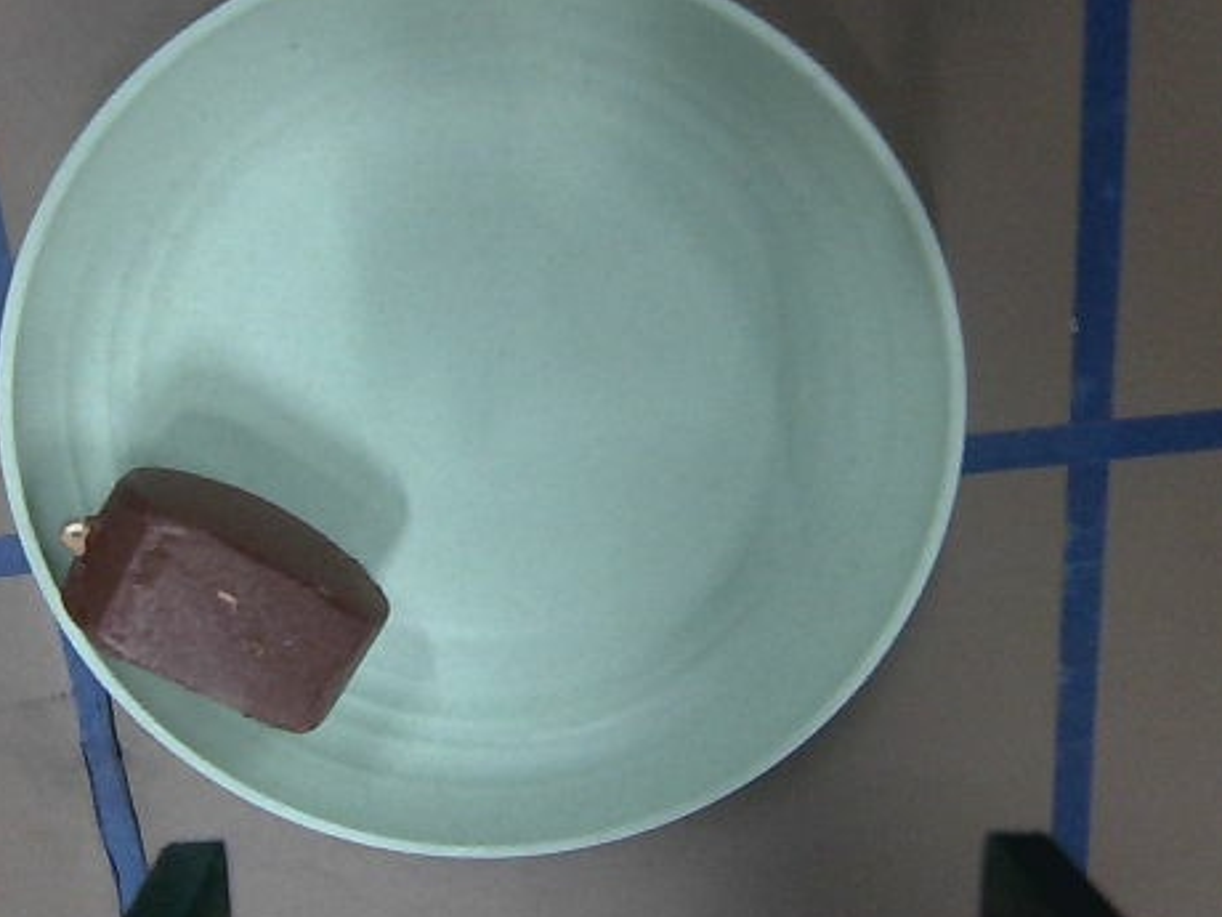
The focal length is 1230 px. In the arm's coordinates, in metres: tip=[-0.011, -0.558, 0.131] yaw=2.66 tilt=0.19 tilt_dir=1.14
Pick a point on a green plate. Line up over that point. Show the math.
Green plate: at (484, 248)
Going straight down, the gripper lands at: (548, 511)
Offset right in the image: about -0.014 m
Offset up in the image: about 0.061 m
Image right, in the arm's axes = (cos(yaw), sin(yaw)) = (cos(2.66), sin(2.66)) = (-0.886, 0.463)
Image up, in the arm's axes = (-sin(yaw), cos(yaw)) = (-0.463, -0.886)
Move = offset right * image right + offset up * image up = -0.014 * (-0.886, 0.463) + 0.061 * (-0.463, -0.886) = (-0.016, -0.061) m
New position = tip + move = (-0.011, -0.558) + (-0.016, -0.061) = (-0.027, -0.619) m
Length of the move = sqrt((-0.016)^2 + (-0.061)^2) = 0.063 m
Lined up before the move (within 0.02 m)? 0.063 >= 0.02, so no
